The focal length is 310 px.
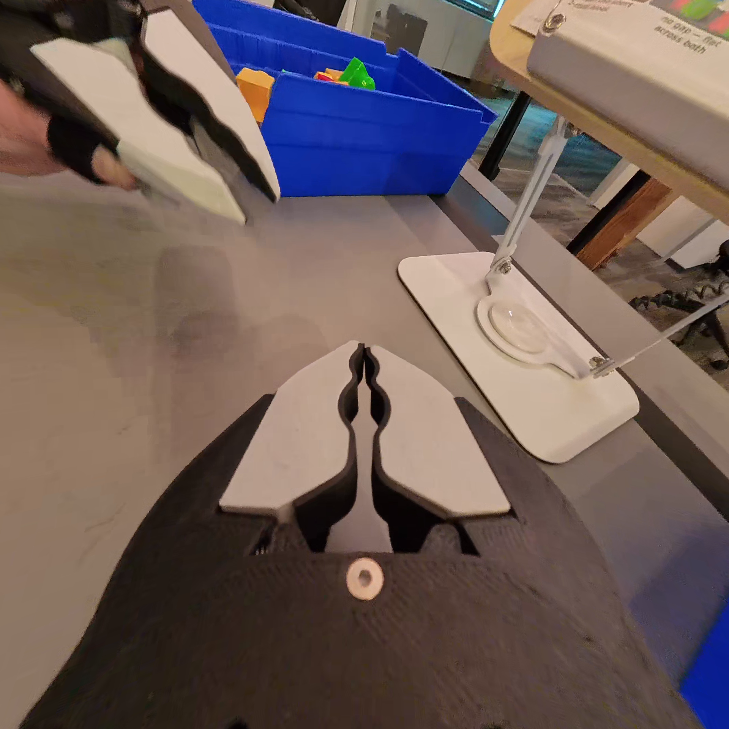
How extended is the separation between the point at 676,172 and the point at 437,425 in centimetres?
18.6

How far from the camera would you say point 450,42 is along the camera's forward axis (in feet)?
14.593

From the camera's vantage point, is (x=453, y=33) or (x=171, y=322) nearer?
(x=171, y=322)

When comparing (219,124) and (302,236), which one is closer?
(219,124)

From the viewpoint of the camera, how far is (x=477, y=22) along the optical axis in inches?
173.55

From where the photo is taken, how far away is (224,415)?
0.174 m

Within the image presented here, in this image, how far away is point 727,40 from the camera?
15.0 cm

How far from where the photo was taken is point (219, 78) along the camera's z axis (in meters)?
0.158

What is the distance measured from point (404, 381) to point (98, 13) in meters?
0.214

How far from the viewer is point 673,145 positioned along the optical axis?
0.484ft

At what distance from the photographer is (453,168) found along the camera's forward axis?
1.332ft

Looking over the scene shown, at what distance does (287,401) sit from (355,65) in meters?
0.484

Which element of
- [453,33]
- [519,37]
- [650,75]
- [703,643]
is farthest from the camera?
[453,33]

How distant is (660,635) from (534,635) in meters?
0.222

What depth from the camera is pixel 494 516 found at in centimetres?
6.4

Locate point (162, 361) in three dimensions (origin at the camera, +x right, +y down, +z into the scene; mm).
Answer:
(-120, -2, 182)

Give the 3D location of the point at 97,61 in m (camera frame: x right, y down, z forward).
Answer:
(-0.115, -0.130, 0.131)
